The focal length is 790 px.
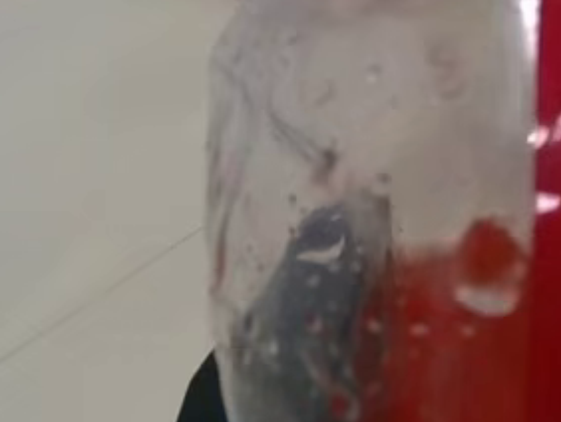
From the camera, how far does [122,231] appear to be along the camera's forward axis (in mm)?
314

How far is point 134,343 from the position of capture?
0.263 m

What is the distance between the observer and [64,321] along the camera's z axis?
0.908ft

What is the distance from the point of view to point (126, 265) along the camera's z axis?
296mm
